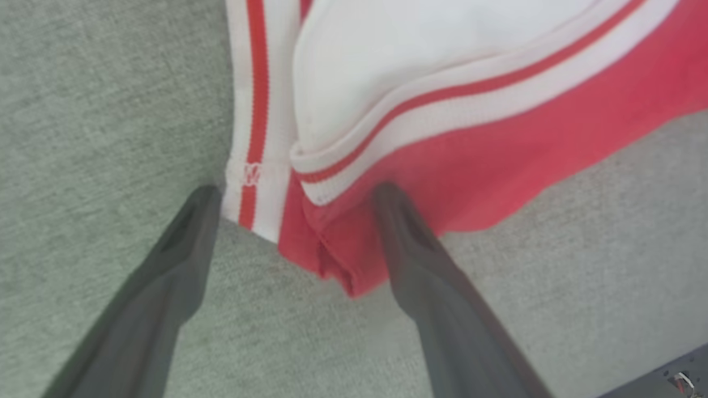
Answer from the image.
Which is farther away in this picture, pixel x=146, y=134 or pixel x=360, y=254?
pixel x=360, y=254
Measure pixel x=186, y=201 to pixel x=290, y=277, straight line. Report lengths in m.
0.039
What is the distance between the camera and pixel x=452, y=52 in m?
0.100
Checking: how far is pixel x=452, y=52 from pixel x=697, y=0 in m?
0.075
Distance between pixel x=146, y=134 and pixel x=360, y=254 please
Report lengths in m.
0.065
